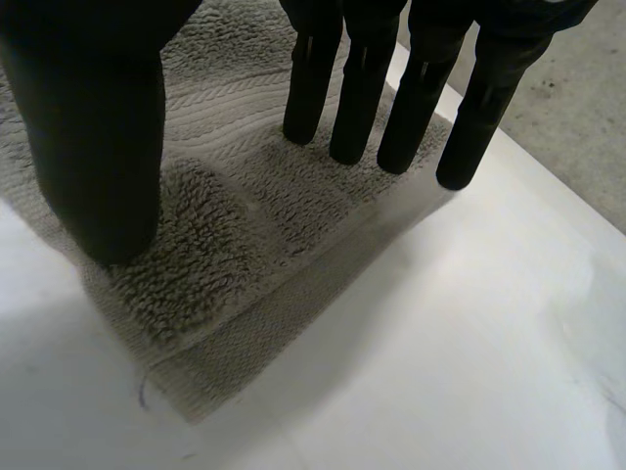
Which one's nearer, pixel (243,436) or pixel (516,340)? pixel (243,436)
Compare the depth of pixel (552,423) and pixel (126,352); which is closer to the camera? pixel (126,352)
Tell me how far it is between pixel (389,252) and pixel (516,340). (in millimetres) 73 mm
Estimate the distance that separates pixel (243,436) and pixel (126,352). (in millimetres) 35 mm
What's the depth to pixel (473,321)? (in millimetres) 168 mm
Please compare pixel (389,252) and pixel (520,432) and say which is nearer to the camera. pixel (520,432)
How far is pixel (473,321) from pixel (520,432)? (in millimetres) 45 mm
